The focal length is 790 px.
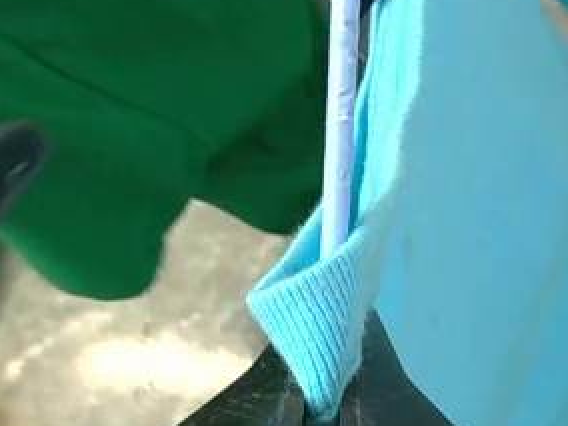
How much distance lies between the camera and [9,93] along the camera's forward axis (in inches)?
14.21

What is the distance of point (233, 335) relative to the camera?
62.2 centimetres

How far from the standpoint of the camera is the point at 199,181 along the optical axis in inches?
18.34

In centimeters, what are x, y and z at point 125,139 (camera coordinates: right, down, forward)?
(-8.1, -3.8, 41.5)

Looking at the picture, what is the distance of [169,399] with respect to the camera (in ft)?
2.035

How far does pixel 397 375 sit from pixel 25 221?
1.074 feet

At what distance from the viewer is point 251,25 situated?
51.8 cm

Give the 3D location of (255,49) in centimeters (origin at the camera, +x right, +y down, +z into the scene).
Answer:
(-1.8, -10.8, 52.2)

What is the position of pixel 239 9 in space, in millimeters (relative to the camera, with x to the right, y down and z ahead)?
(-28, -129, 504)

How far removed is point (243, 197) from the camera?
20.62 inches

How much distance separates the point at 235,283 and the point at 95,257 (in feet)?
0.695

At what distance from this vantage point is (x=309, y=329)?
3.97 inches

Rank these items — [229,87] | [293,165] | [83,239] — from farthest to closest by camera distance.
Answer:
[293,165], [229,87], [83,239]

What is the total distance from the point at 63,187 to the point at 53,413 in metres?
0.310

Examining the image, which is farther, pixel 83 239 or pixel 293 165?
pixel 293 165

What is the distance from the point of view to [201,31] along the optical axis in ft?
1.569

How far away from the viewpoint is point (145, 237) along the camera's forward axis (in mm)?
457

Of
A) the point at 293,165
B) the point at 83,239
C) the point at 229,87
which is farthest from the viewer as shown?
the point at 293,165

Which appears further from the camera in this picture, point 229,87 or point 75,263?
point 229,87

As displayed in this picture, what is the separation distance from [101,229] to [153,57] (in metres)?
0.099

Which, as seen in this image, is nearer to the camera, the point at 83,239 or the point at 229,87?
the point at 83,239

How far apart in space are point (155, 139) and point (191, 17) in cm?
8.4
